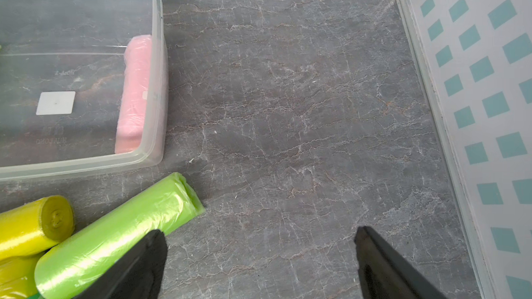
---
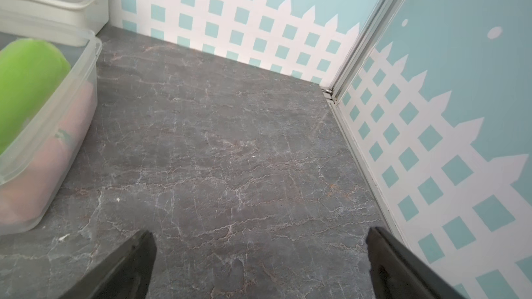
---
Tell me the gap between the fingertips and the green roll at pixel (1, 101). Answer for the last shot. 22.8 cm
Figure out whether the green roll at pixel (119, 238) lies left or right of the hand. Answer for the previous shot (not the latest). left
